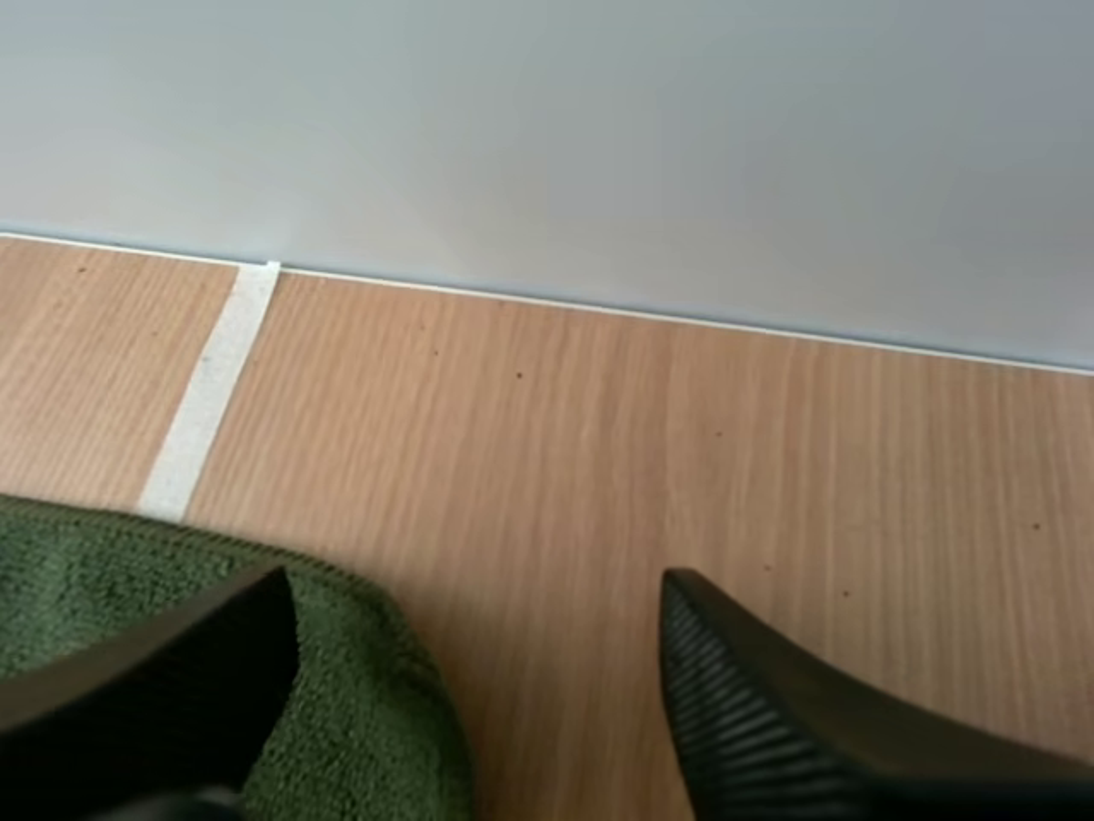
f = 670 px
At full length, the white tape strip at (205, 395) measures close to seven centimetres.
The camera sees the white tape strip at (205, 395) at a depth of sixteen centimetres.
